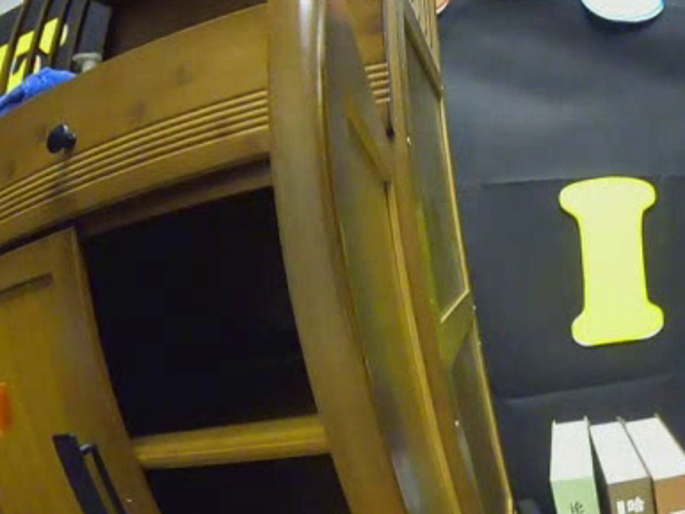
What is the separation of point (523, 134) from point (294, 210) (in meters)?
0.88

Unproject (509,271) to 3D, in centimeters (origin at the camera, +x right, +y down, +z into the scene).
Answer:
(27.4, 2.6, 90.9)

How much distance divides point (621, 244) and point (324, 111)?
89.6 centimetres

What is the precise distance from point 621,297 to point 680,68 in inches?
20.15

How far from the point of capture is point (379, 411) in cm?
12.4

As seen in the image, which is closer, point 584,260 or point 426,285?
point 426,285

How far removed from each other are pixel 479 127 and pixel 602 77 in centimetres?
24.6

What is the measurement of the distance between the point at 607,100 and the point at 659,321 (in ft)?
1.52

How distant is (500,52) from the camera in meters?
0.93

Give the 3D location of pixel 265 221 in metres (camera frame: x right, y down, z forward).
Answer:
(-0.116, -0.060, 0.845)

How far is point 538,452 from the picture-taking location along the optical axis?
2.958ft

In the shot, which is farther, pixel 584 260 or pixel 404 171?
pixel 584 260

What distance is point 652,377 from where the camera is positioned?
0.87 m

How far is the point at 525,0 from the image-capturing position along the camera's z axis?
0.92 meters

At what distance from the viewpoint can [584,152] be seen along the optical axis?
2.944 ft

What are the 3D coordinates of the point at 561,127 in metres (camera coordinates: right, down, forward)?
(0.352, -0.260, 0.905)

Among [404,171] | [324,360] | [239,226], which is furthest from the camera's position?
[239,226]

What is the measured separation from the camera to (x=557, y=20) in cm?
91.4

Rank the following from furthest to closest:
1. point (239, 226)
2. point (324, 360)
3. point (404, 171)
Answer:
point (239, 226) > point (404, 171) > point (324, 360)

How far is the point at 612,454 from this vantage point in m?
0.47

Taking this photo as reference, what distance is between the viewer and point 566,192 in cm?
89.9

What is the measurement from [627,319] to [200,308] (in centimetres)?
70.7

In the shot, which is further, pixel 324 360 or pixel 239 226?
pixel 239 226
